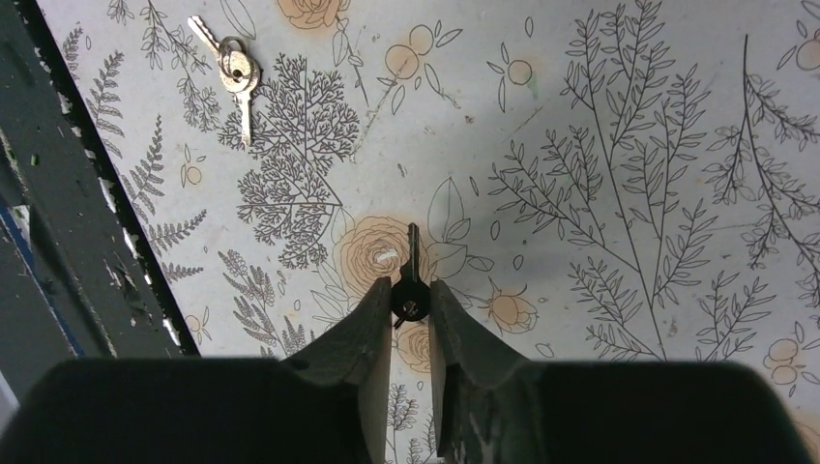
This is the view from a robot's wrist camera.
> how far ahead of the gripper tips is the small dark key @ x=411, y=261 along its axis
Something like 0.7 inches.
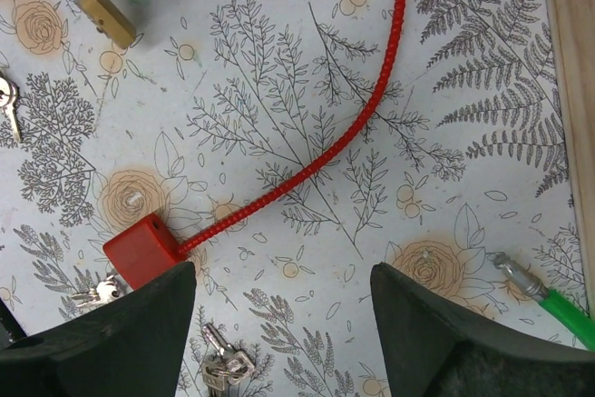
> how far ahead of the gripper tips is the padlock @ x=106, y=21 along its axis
Something like 3.9 inches.
